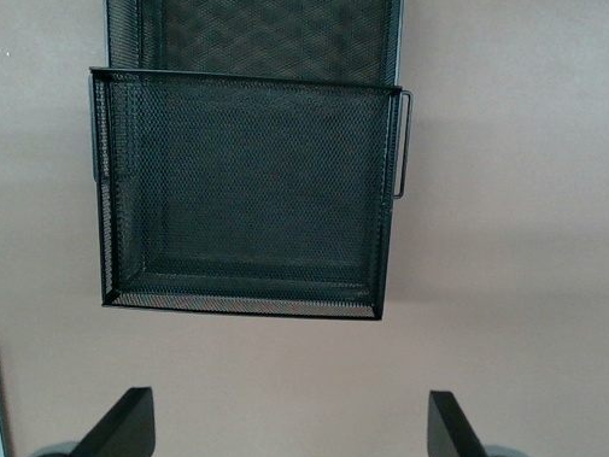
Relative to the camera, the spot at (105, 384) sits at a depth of 599mm.
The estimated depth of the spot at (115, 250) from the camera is 423mm.
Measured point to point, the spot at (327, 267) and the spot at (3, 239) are 383mm apart.
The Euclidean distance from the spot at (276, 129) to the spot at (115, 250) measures 210mm.
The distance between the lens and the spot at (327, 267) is 548mm.
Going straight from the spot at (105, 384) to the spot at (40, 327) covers 106mm.
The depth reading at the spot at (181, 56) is 510mm.
